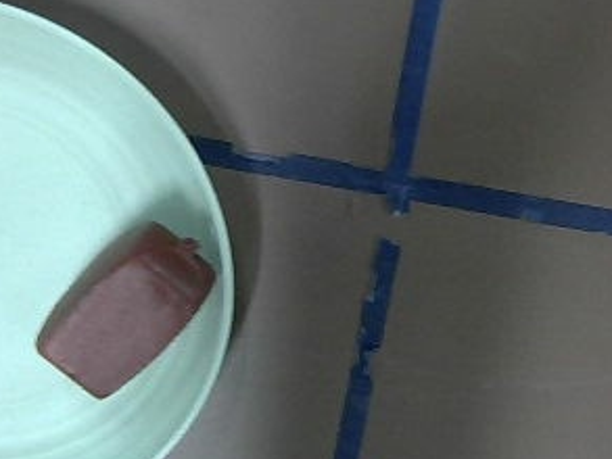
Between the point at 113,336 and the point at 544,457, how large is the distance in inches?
7.23

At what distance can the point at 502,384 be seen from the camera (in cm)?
38.8

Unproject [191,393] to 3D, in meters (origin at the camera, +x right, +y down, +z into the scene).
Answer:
(-0.042, 0.060, 0.360)

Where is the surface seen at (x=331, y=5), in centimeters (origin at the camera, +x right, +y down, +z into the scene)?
(0.9, -8.1, 34.8)

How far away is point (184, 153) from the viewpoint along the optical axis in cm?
33.4

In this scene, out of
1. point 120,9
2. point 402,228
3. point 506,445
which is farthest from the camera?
point 506,445

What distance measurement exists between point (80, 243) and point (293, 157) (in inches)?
3.39

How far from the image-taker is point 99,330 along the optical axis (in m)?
0.33

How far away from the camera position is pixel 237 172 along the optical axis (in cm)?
36.4

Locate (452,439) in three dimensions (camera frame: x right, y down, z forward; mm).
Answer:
(59, 85, 394)

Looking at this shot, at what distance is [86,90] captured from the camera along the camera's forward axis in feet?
1.13

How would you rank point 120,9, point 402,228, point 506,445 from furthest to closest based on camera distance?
point 506,445 → point 402,228 → point 120,9

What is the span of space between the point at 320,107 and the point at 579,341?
0.14 metres

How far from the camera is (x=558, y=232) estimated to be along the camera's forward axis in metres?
0.37

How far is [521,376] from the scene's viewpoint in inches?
15.25

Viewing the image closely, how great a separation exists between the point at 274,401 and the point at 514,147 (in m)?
0.14

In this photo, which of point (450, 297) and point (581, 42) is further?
point (450, 297)

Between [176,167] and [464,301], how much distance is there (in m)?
0.12

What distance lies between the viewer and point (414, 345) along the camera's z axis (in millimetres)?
383

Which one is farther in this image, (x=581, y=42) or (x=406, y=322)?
(x=406, y=322)

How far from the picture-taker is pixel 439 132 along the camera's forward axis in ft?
1.18

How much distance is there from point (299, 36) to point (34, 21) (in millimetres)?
93

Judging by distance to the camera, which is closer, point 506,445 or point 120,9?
point 120,9
